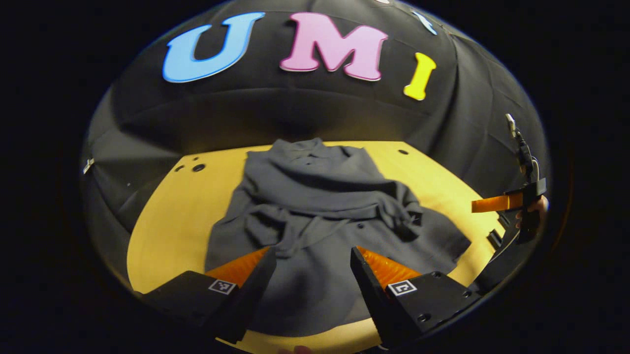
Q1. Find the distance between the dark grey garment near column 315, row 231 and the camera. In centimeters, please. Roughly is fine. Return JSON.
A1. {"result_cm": 25}

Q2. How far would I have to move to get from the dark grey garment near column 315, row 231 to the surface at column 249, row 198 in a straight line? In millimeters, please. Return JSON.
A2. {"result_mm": 167}

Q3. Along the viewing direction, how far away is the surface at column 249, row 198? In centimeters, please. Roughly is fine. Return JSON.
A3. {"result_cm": 32}

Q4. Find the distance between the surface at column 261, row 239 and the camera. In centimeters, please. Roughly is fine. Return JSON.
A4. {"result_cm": 23}

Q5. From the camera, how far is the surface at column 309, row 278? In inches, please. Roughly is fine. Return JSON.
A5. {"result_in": 7}

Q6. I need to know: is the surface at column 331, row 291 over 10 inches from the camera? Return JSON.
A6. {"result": false}

